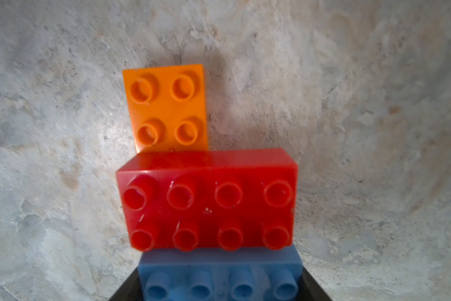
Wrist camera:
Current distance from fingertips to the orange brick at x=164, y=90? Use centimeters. 7.8
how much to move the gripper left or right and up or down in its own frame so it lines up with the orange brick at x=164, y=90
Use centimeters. left 2.1 / up 7.3
